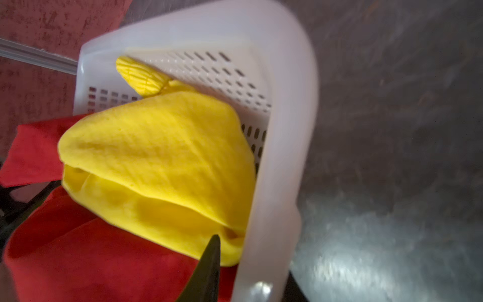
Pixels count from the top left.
[request] In this picture, the yellow shorts @ (161, 151) is left of the gripper or right?
Options: left | right
[reply] left
[request] how far ahead of the gripper tips is the yellow shorts @ (161, 151) along its axis
Options: 5.1 centimetres | 10.2 centimetres | 2.6 centimetres
[reply] 5.1 centimetres
